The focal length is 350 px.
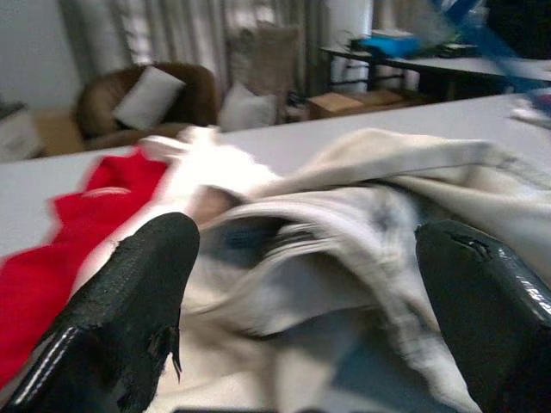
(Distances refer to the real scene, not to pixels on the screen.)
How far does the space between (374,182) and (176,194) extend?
0.585 ft

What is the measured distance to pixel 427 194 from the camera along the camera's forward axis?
19.9 centimetres

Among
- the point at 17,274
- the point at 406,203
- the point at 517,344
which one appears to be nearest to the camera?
the point at 517,344

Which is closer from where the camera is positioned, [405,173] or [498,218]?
[498,218]

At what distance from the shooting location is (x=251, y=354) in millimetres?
164

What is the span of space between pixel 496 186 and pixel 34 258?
1.043 feet

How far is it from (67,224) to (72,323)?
1.015 feet

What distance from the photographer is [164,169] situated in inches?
15.19

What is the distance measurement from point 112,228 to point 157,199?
51 millimetres

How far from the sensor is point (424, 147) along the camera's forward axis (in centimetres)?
20.2

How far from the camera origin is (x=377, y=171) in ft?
0.683

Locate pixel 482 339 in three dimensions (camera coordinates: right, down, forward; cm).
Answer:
(4.3, 2.7, 7.2)

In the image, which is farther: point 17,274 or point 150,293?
point 17,274

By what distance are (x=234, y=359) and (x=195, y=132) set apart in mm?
374

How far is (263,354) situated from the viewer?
6.67 inches

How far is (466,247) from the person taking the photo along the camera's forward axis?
7.7 centimetres

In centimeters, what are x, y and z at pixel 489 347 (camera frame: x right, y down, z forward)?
(4.3, 2.8, 6.9)

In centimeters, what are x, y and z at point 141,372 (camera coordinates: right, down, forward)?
(-2.6, 3.2, 6.7)

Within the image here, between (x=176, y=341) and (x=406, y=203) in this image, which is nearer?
(x=176, y=341)

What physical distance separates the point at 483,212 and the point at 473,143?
4.5cm

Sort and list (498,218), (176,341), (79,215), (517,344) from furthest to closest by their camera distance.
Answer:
(79,215)
(498,218)
(176,341)
(517,344)

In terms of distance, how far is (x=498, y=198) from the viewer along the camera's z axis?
174 millimetres

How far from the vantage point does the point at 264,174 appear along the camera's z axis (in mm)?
445
